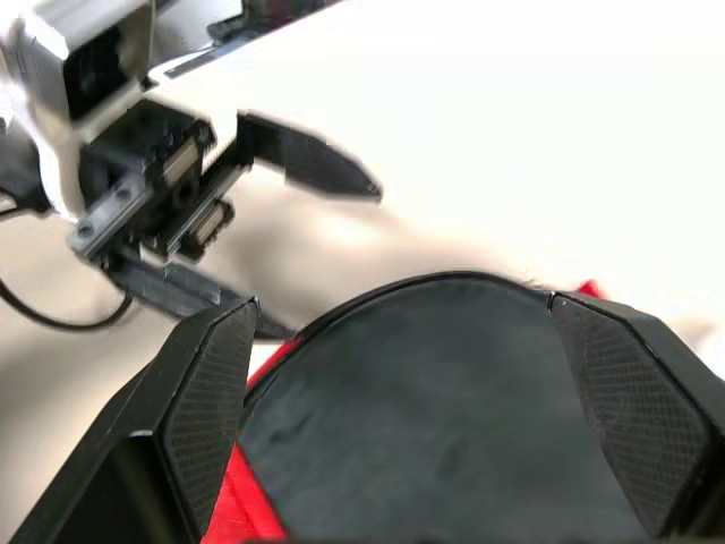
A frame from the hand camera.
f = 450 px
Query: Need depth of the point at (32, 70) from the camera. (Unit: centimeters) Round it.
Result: 13 cm
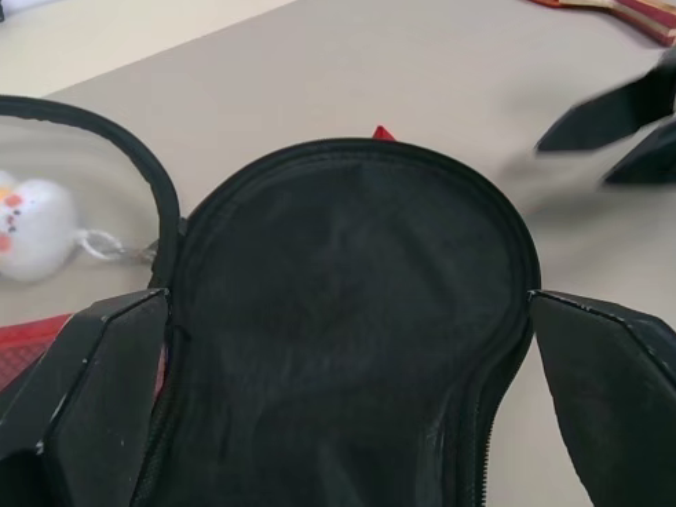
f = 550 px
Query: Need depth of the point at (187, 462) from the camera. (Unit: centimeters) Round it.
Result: 19 cm
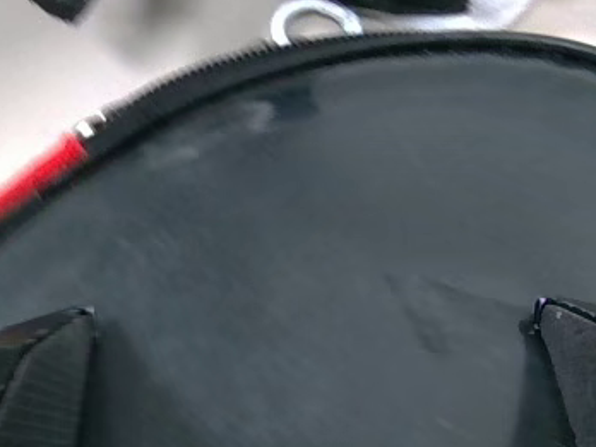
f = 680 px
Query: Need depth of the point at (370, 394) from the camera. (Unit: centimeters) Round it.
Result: 10 cm
